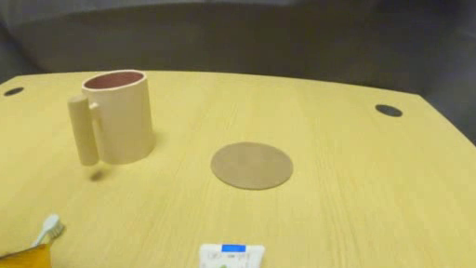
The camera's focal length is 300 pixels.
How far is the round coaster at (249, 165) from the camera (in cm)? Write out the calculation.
Physical size ≈ 8.7 cm
Opposite edges: (211, 166), (292, 166)
Size in the image = 292 − 211 = 81 px
Distance = focal length × physical size ÷ size in the image = 300 × 8.7 ÷ 81 = 32.2 cm
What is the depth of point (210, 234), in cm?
23.1
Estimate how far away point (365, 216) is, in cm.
24.9
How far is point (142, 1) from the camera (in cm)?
53.7
